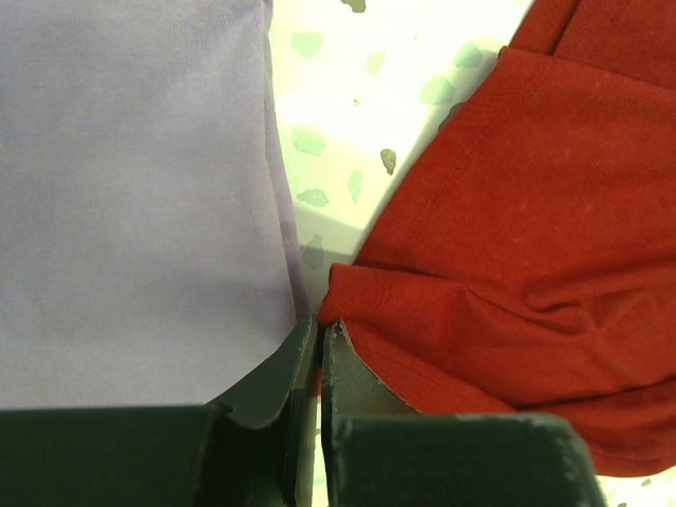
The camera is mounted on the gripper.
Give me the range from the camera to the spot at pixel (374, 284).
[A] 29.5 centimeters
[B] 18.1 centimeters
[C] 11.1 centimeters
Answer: [B] 18.1 centimeters
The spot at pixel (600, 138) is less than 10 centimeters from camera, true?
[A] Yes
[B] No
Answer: [B] No
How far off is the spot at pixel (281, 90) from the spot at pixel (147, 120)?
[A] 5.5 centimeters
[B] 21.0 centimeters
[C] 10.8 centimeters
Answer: [A] 5.5 centimeters
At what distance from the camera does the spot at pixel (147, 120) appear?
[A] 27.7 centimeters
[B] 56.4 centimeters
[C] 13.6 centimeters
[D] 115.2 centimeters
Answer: [C] 13.6 centimeters
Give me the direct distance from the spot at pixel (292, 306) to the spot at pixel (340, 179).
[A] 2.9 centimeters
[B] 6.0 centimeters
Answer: [B] 6.0 centimeters
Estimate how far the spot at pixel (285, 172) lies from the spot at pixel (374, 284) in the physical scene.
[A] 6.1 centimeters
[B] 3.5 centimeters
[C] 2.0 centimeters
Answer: [A] 6.1 centimeters
